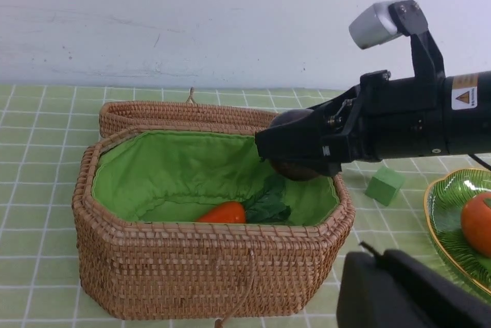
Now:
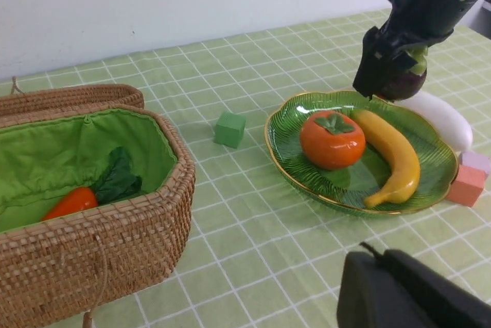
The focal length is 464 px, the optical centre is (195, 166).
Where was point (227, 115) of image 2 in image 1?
[386, 171]
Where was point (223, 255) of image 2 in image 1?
hidden
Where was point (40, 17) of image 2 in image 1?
[227, 40]
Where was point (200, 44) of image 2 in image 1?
hidden
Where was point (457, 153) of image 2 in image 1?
out of view
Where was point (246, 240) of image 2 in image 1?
hidden
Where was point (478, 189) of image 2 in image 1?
out of view
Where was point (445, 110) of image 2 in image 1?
out of view
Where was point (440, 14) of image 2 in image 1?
moved
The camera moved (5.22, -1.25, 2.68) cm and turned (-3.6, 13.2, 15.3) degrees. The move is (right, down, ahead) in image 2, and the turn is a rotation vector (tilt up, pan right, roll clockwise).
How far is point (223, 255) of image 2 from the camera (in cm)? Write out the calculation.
Same point in image 1: hidden, so can't triangulate
Estimated depth ≈ 51.5 cm
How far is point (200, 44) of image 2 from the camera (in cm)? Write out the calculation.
Same point in image 1: hidden, so can't triangulate
Estimated depth ≈ 86.3 cm
